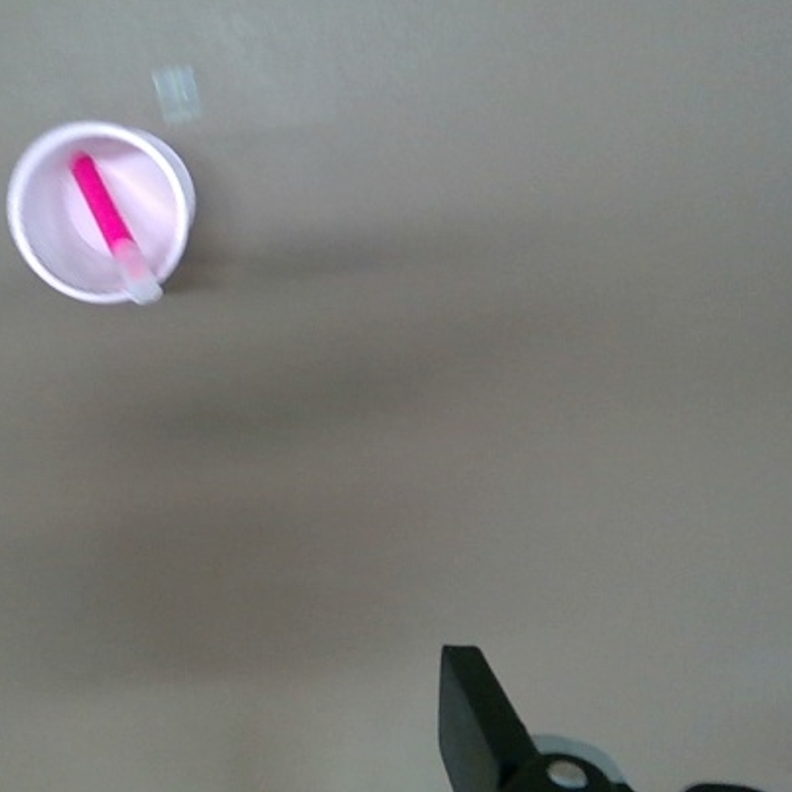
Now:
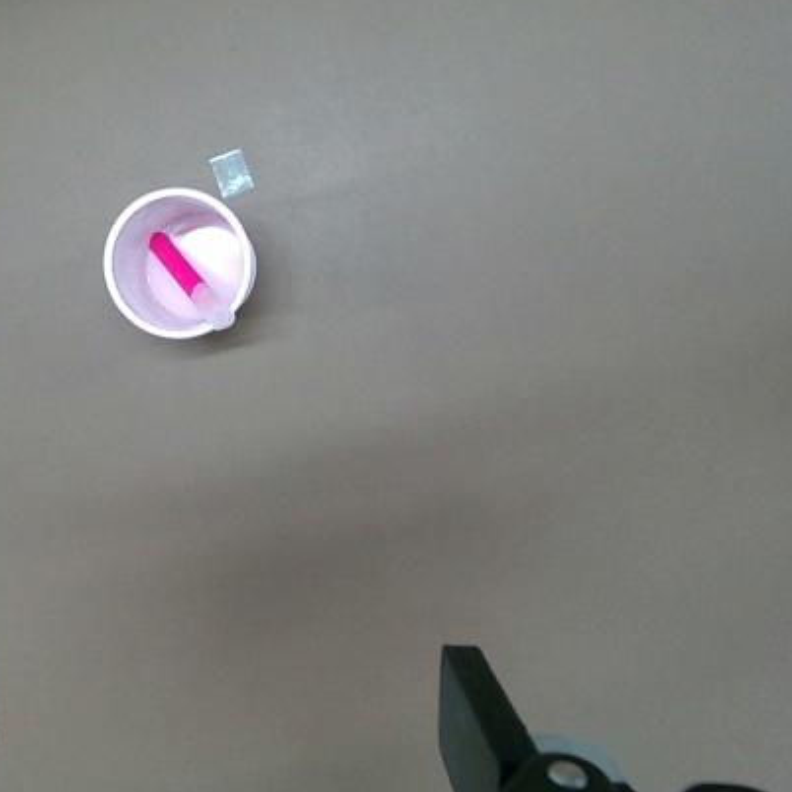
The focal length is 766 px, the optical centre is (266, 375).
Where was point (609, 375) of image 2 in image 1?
[555, 372]
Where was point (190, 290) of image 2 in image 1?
[112, 242]
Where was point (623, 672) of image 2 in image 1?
[510, 651]
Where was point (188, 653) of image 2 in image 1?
[81, 599]
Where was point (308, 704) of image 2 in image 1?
[200, 655]
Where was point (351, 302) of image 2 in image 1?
[296, 261]
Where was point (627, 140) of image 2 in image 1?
[627, 121]
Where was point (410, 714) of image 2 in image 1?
[300, 672]
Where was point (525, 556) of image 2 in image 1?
[436, 539]
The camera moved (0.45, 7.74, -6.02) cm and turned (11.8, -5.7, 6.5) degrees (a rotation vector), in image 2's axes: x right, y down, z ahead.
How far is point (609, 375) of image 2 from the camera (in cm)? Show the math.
In image 1: (555, 372)
Lens distortion: small
Without the rotation = (555, 372) rotated by (-11.8, 5.7, -6.5) degrees = (658, 495)
Disparity in y = 495 - 375 = 120 px
Pixels from centre = 495 - 375 = 120 px
Depth = (focal length · move down - pixels from centre · move ahead) / disparity = (766 · 7.74 - 120 · (-6.02)) / 120 = (5928.84 - (-722.4)) / 120 = 6651.24 / 120 = 55.4 cm
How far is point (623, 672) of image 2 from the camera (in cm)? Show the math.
In image 1: (510, 651)
Lens distortion: small
Without the rotation = (510, 651) rotated by (-11.8, 5.7, -6.5) degrees = (672, 823)
Disparity in y = 823 - 672 = 151 px
Pixels from centre = 823 - 375 = 448 px
Depth = (focal length · move down - pixels from centre · move ahead) / disparity = (766 · 7.74 - 448 · (-6.02)) / 151 = (5928.84 - (-2696.96)) / 151 = 8625.8 / 151 = 57.1 cm
